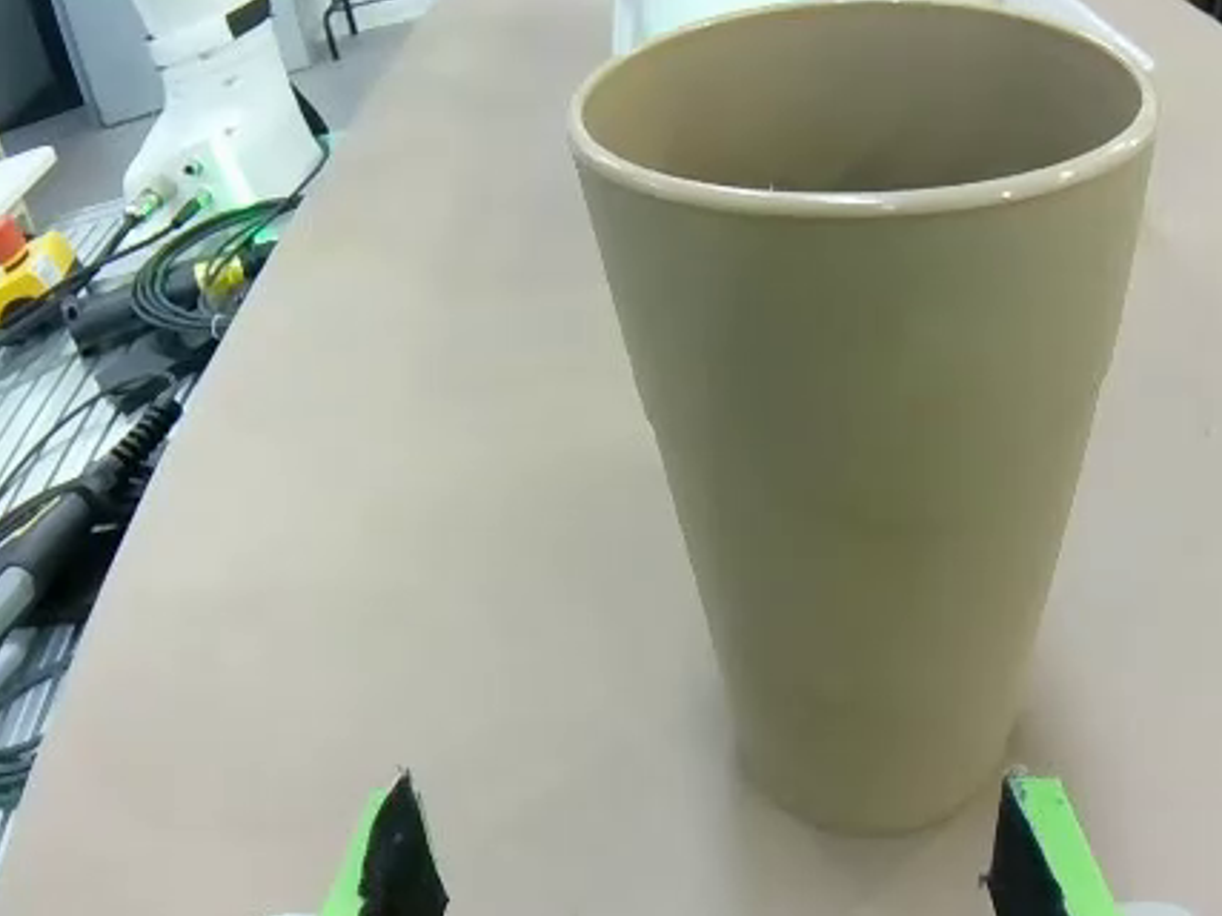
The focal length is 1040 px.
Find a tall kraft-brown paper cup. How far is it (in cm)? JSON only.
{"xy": [868, 207], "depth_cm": 11.4}
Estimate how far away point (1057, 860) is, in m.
0.107
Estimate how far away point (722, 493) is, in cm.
15.9
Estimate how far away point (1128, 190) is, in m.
0.124
